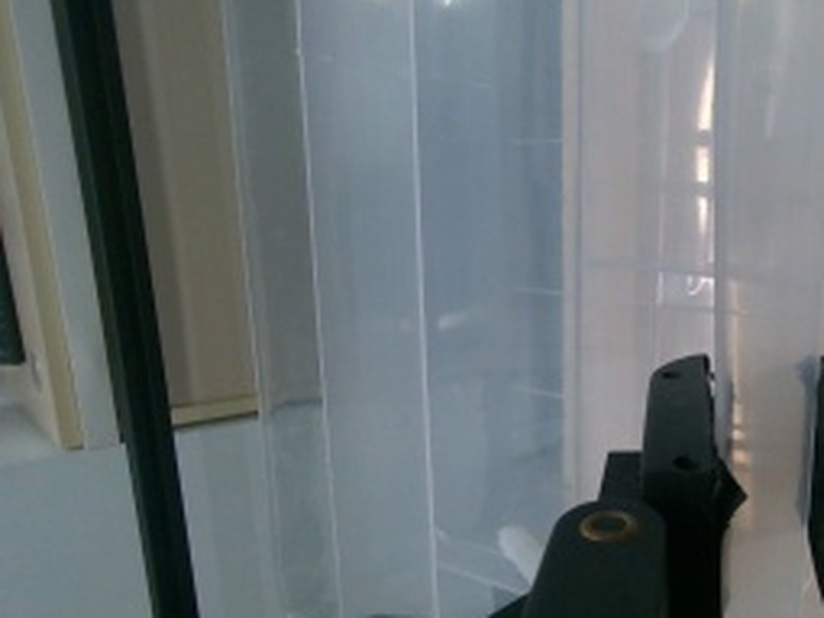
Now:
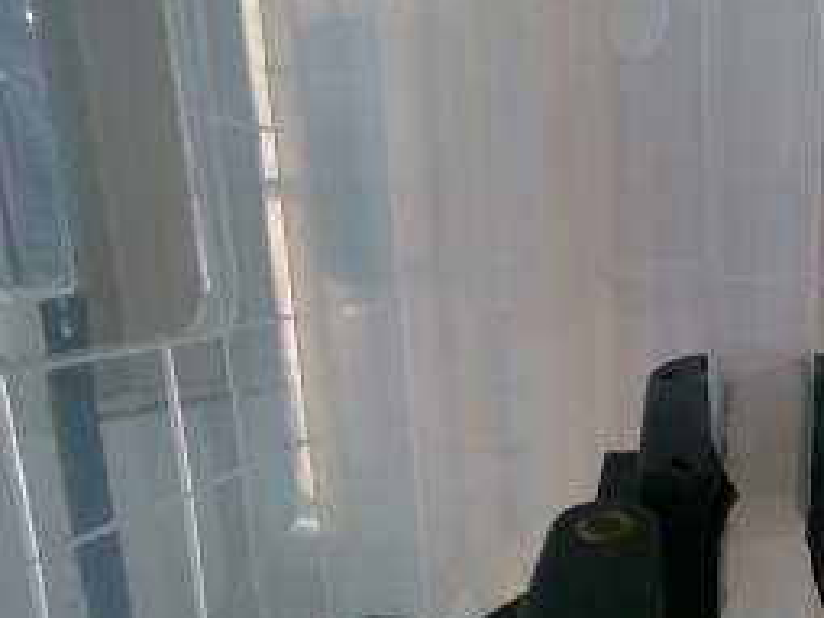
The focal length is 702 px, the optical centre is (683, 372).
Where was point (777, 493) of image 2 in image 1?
moved
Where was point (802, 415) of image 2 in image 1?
moved
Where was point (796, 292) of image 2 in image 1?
moved
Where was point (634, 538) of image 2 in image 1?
on the gripper
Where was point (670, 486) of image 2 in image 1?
on the gripper
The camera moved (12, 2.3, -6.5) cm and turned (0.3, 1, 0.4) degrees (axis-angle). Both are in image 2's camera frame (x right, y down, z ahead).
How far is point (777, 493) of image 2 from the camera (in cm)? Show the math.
Match in image 1: it moved, so can't triangulate
Depth by eye ≈ 9.5 cm
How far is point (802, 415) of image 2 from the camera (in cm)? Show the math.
Match in image 1: it moved, so can't triangulate
Depth by eye ≈ 9.5 cm
